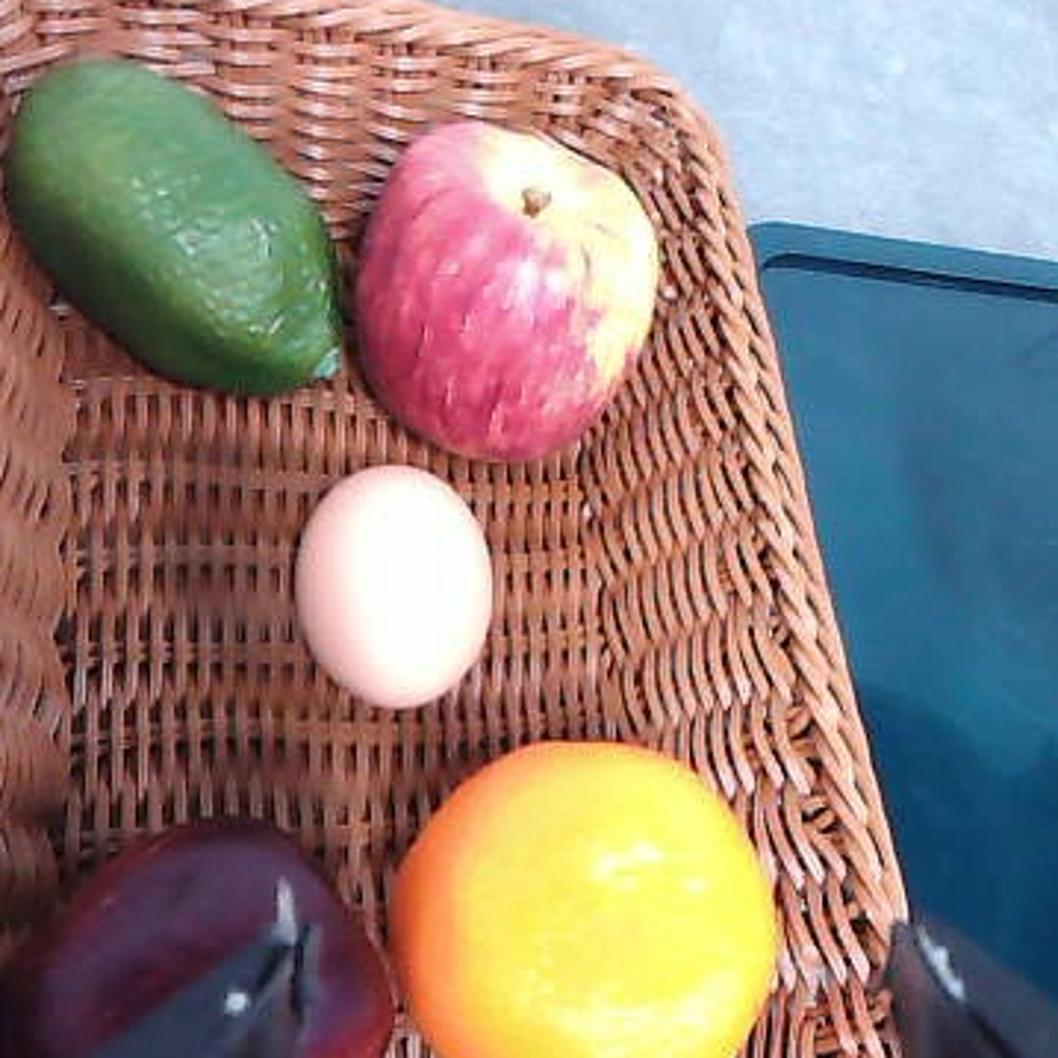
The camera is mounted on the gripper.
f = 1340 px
camera depth of the orange at pixel (582, 920): 0.250 meters.
the egg at pixel (390, 558) width, estimated: 0.042 meters.
required jaw opening for the green avocado at pixel (160, 219): 0.055 meters.
